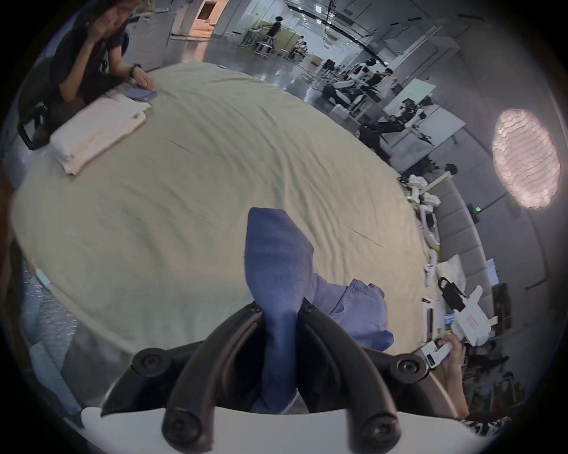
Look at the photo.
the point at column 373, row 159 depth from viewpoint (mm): 883
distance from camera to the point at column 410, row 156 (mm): 2298
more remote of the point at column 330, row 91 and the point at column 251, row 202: point at column 330, row 91
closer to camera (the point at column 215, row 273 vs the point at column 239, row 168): point at column 215, row 273
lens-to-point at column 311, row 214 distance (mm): 400
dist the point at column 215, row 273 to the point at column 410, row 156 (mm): 3438
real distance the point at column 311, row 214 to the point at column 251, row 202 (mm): 149
